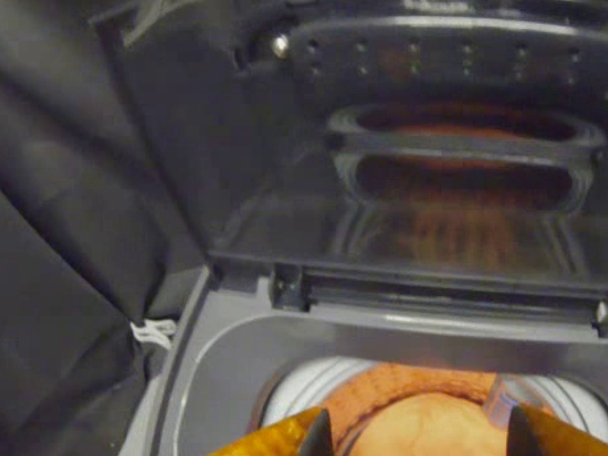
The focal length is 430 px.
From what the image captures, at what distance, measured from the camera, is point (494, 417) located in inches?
9.50

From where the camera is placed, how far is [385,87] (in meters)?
0.15

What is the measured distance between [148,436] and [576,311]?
26.7 centimetres

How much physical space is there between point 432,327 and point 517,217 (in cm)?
9.0

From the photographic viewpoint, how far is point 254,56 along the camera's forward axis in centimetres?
16.0

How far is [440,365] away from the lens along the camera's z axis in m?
0.26

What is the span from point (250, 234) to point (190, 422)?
0.14 metres

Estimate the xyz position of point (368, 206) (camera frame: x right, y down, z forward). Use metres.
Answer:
(0.030, -0.012, 0.202)

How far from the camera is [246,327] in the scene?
262 mm

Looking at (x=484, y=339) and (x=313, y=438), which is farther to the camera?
(x=484, y=339)

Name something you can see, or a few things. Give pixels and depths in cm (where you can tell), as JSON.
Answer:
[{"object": "grey top deck", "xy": [216, 381], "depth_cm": 25.9}, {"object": "white tie", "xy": [153, 335]}, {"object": "dark see-through lid", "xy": [460, 136]}]

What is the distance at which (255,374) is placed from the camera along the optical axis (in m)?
0.29

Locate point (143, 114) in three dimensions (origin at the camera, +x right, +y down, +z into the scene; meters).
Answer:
(-0.087, -0.066, 0.203)

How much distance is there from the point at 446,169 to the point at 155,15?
0.508 ft

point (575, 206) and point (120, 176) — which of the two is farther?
point (120, 176)

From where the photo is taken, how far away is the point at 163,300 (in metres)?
1.02

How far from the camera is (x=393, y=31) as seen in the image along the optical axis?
13.4 centimetres

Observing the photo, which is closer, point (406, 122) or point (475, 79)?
point (475, 79)
